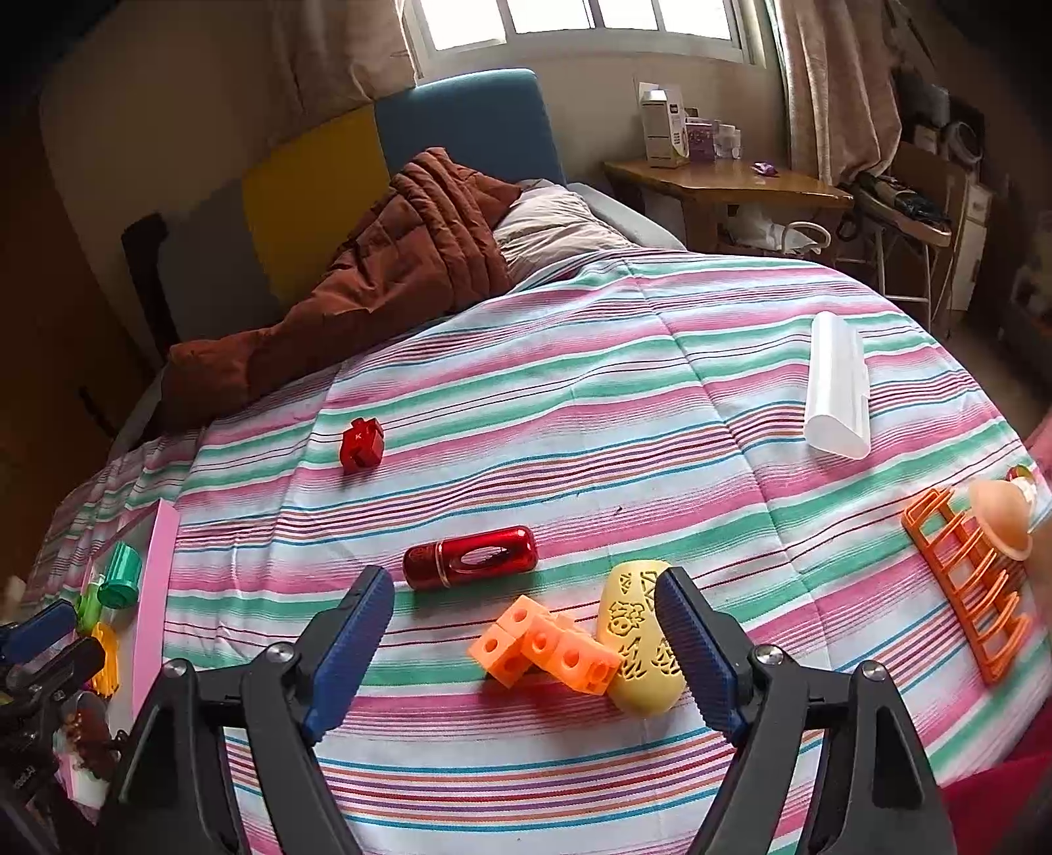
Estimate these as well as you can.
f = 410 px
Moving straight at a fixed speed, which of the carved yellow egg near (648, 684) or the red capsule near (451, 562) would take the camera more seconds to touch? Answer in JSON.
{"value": "the red capsule"}
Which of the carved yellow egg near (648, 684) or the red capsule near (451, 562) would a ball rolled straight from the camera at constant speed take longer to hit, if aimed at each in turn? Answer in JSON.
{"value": "the red capsule"}
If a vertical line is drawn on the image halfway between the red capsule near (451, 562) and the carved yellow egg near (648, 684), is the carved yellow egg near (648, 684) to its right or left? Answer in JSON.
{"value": "right"}
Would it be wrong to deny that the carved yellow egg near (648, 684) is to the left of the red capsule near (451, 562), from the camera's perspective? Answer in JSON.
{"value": "no"}
